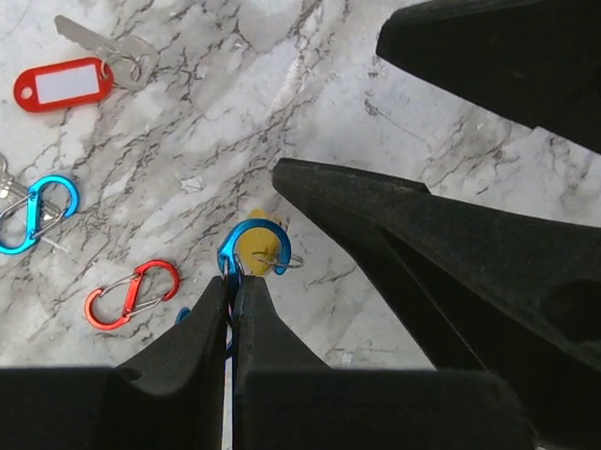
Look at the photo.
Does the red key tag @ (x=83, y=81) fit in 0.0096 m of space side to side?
No

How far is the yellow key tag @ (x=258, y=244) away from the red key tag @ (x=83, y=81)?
About 0.134 m

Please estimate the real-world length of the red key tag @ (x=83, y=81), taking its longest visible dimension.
About 0.048 m

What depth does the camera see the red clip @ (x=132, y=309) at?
About 0.235 m

